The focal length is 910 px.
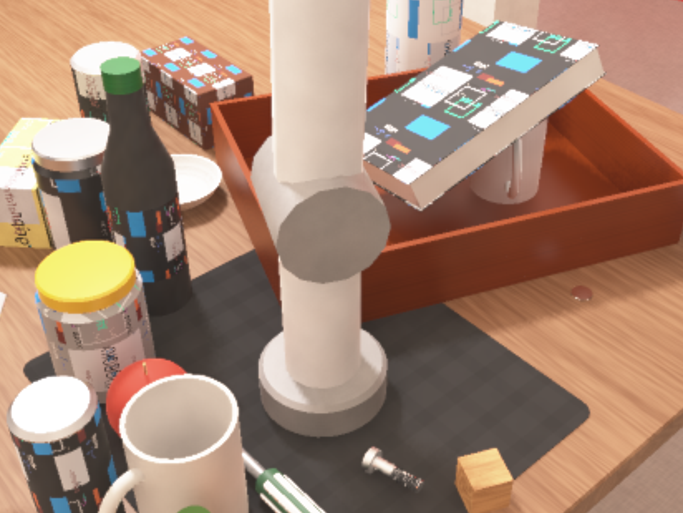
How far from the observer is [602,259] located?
2.860 feet

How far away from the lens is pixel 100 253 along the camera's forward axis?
0.713 m

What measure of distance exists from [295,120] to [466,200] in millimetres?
424

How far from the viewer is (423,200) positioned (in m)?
0.809

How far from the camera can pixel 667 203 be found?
2.805 feet

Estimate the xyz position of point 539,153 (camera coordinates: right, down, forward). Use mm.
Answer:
(203, -106, 924)

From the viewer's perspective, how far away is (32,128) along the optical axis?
0.941 metres

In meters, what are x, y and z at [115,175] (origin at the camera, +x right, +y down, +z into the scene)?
(-0.180, -0.065, 0.734)

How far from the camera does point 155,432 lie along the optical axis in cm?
64.1

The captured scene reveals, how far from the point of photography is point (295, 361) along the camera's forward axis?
69.5 centimetres

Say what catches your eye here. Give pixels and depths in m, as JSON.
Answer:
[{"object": "book", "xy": [471, 108], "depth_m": 0.847}, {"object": "jar", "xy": [93, 312], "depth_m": 0.682}, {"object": "screwdriver", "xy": [294, 507], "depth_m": 0.636}]

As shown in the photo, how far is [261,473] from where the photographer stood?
661 mm
